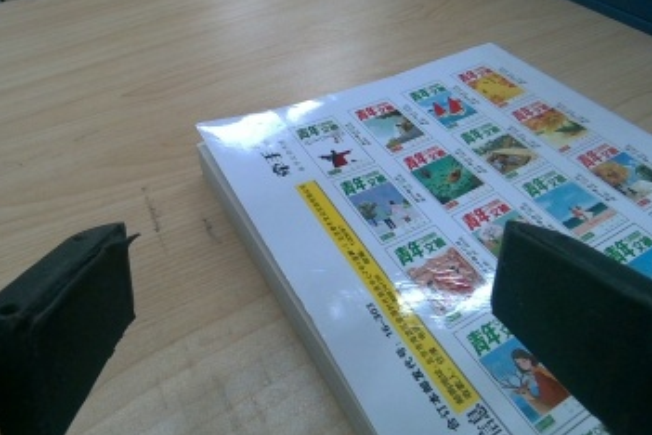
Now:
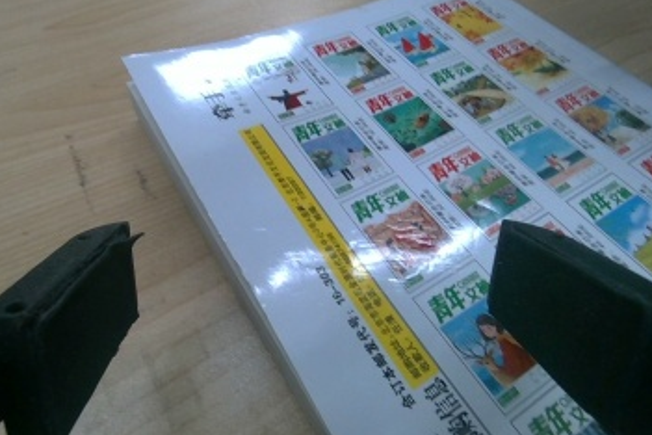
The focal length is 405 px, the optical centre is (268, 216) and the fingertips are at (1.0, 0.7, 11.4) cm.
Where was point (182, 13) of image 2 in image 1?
[237, 81]
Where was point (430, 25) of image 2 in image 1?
[458, 90]
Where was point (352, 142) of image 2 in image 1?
[392, 195]
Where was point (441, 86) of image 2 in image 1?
[470, 145]
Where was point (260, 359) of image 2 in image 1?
[316, 386]
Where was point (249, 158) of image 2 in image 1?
[305, 210]
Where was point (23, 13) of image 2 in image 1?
[103, 83]
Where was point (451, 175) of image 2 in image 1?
[483, 224]
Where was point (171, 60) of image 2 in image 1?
[234, 124]
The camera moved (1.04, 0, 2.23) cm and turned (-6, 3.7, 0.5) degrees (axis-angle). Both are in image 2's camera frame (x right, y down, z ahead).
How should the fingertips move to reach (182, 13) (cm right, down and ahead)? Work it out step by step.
In image 1: (237, 81)
Lens distortion: small
Without the rotation = (237, 81) rotated by (6, -3.7, -0.5) degrees = (207, 31)
Disparity in x = 207 - 182 = 25 px
Pixels from centre = 207 - 268 = -61 px
Depth = (focal length * move right - pixels from centre * move ahead) / disparity = (405 * 1.04 - (-61) * 2.23) / 25 = (421.2 - (-136.03)) / 25 = 557.23 / 25 = 22.3 cm
Right of the camera = (x - centre x) * depth / focal length = (182 - 268) * 22.3 / 405 = -4.7 cm
Down from the camera = (y - centre y) * depth / focal length = (13 - 216) * 22.3 / 405 = -11.2 cm
Offset = (right, down, depth) - fingertips = (-4.7, -11.2, 22.3) - (1.0, 0.7, 11.4) = (-5.7, -11.9, 10.9) cm
Would the fingertips close on that exact spot? no
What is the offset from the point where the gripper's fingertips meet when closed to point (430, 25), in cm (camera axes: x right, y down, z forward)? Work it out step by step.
In image 1: (458, 90)
Lens distortion: small, but there's too little parallax to triangulate reliably
Depth by eye: about 18.2 cm
Right of the camera: about 7.4 cm
Down from the camera: about -8.7 cm
Offset = (right, down, depth) - fingertips = (7.4, -8.7, 18.2) - (1.0, 0.7, 11.4) = (6.4, -9.4, 6.8) cm
Would the fingertips close on that exact spot? no
